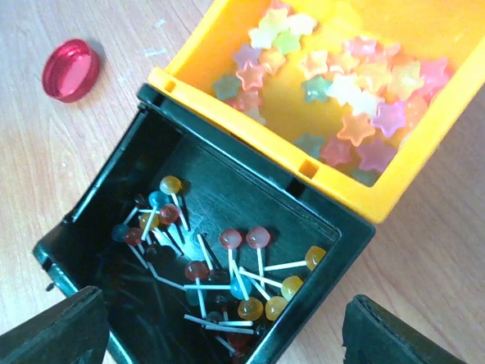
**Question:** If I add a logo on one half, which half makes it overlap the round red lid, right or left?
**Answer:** left

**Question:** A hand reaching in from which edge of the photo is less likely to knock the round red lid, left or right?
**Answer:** right

